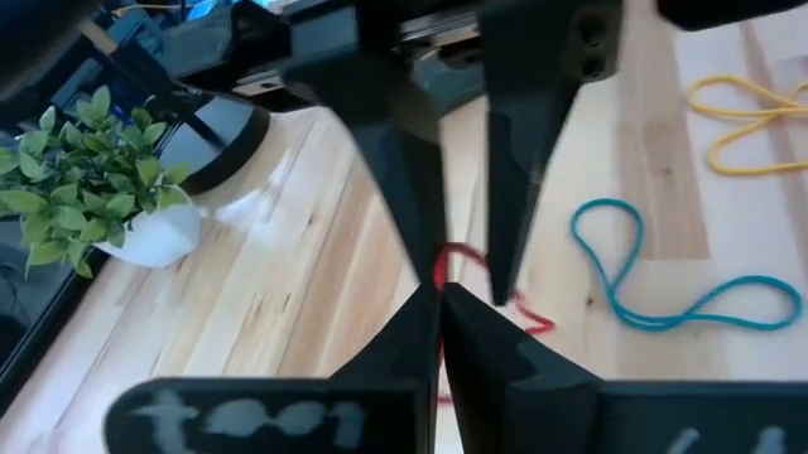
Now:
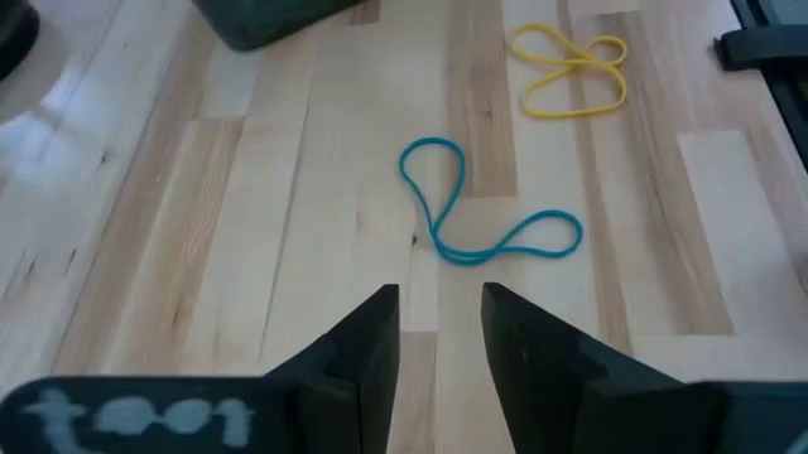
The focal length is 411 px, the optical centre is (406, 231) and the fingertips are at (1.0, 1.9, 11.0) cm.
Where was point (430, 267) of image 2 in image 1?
[608, 330]
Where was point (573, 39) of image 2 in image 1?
[773, 85]
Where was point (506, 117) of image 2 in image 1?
[690, 175]
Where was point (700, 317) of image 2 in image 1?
out of view
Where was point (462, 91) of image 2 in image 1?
[636, 151]
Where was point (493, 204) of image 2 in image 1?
[678, 267]
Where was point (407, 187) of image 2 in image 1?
[579, 247]
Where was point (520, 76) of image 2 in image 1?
[705, 131]
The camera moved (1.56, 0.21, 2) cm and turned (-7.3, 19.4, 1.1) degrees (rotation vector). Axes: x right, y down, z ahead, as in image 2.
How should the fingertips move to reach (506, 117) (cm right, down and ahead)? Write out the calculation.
In image 1: (690, 175)
Lens distortion: small, but the parallax is too slight for a reliable depth
Estimated depth: about 24.8 cm
Right of the camera = (x - centre x) * depth / focal length = (506 - 406) * 24.8 / 411 = 6.0 cm
Down from the camera = (y - centre y) * depth / focal length = (117 - 231) * 24.8 / 411 = -6.9 cm
Offset = (right, down, depth) - fingertips = (6.0, -6.9, 24.8) - (1.0, 1.9, 11.0) = (5.0, -8.8, 13.8) cm
Between the fingers? no
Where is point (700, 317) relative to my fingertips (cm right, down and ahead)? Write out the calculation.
In image 1: out of view, so can't triangulate
Estimated depth: about 18.3 cm
Right of the camera = (x - centre x) * depth / focal length = (700 - 406) * 18.3 / 411 = 13.1 cm
Down from the camera = (y - centre y) * depth / focal length = (317 - 231) * 18.3 / 411 = 3.8 cm
Offset = (right, down, depth) - fingertips = (13.1, 3.8, 18.3) - (1.0, 1.9, 11.0) = (12.1, 1.9, 7.3) cm
Between the fingers? no
